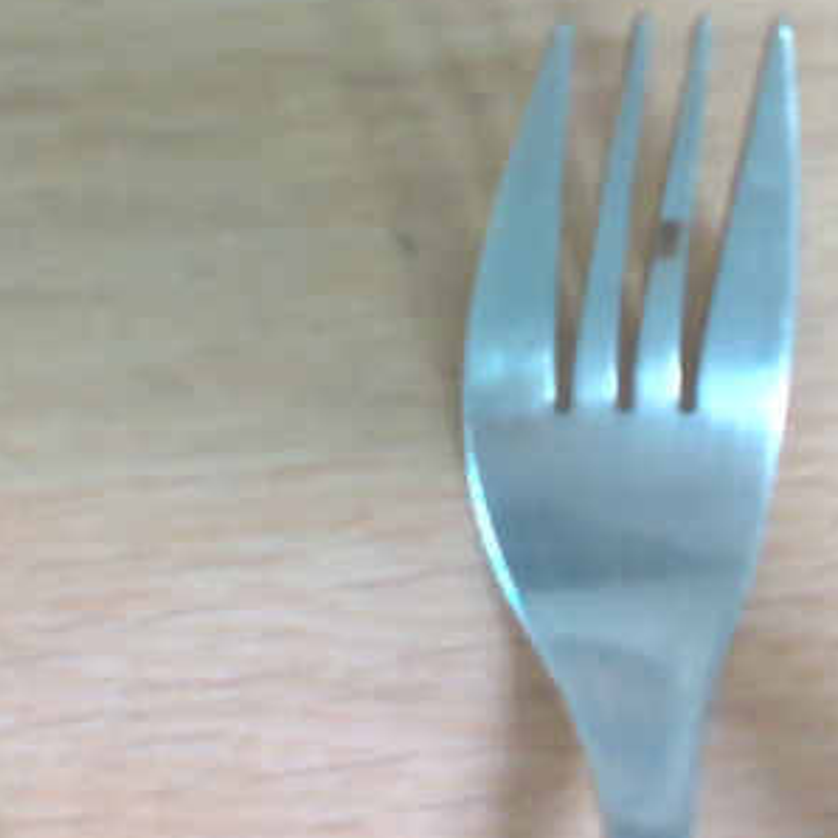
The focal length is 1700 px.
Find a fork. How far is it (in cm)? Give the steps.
Location: (622, 507)
Edge pixels: (465, 433), (776, 457)
Size in the image = √((776 - 465)² + (457 - 433)²) = 312 px
True size ≈ 2.7 cm
Depth = focal length · true size / size in the image = 1700 · 2.7 / 312 = 14.7 cm
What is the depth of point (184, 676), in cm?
15.6
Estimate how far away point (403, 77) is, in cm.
15.5
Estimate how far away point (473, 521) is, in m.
0.15
